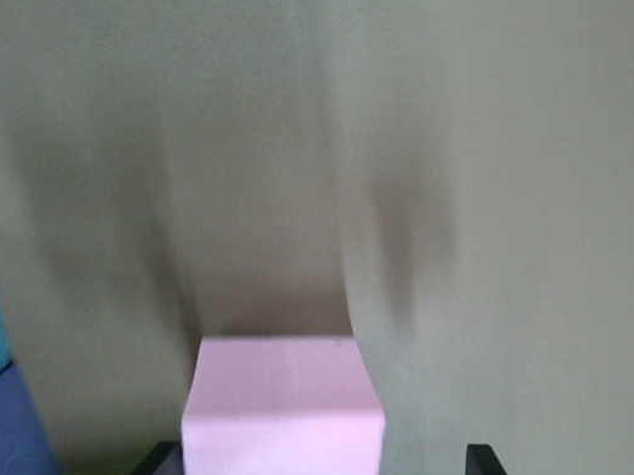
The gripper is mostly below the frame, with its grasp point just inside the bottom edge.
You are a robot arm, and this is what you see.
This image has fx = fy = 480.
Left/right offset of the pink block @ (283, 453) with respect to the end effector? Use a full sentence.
The left/right gap between the gripper fingers and the pink block @ (283, 453) measures 1.1 cm left.
